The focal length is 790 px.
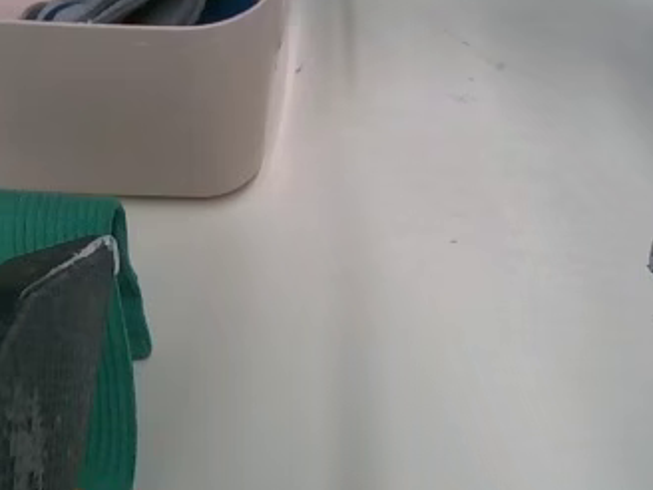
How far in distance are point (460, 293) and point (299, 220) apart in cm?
7.5

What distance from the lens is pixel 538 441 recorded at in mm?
266

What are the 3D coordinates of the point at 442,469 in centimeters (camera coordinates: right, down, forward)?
(3.8, 7.2, 26.1)

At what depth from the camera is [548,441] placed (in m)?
0.266

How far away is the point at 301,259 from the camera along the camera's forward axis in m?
0.320

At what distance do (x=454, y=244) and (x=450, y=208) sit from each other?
0.065ft

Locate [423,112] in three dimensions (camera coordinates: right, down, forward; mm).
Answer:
(47, -64, 378)

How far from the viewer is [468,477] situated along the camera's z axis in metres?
0.259

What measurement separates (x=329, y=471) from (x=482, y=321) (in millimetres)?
81

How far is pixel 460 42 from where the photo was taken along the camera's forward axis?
0.416 metres

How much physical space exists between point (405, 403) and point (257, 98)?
13.6cm

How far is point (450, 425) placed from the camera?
0.271m

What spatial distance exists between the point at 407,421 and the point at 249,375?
0.190ft

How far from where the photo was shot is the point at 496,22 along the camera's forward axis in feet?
1.402

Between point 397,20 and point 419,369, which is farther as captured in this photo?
point 397,20

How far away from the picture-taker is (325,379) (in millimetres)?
283

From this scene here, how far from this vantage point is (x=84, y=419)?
3.53 inches

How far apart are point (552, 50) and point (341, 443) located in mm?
249

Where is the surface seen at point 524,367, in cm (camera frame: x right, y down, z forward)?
(7.0, 4.3, 28.4)
